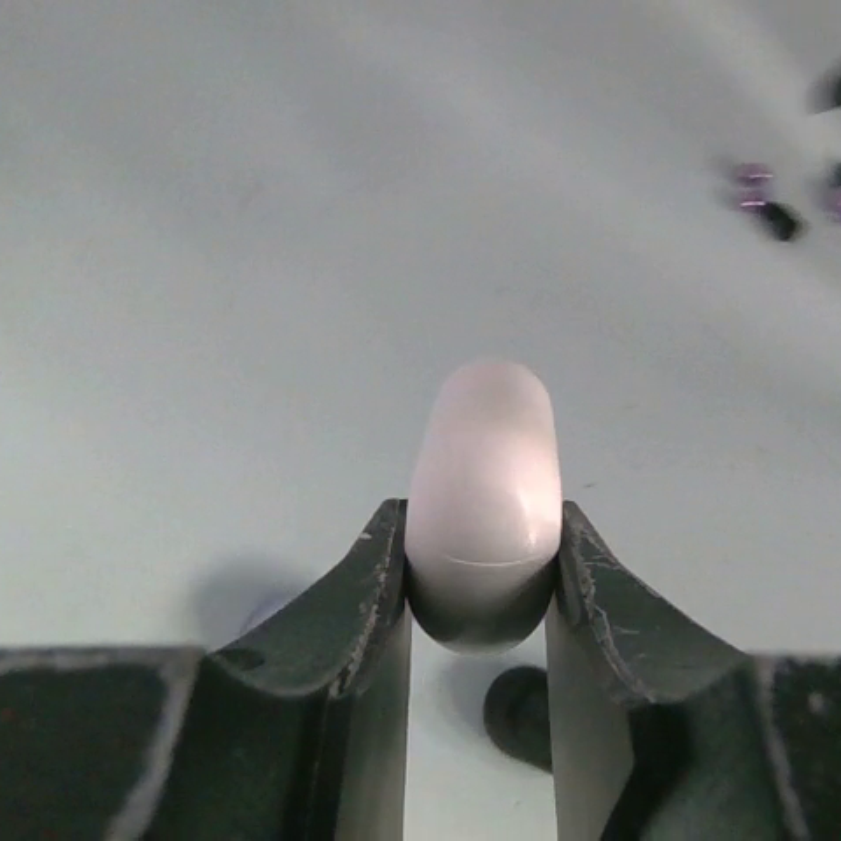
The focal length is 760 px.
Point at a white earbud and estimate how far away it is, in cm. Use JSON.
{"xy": [484, 517], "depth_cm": 10.8}
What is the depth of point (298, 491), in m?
0.328
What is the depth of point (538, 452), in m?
0.118
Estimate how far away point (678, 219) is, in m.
0.434
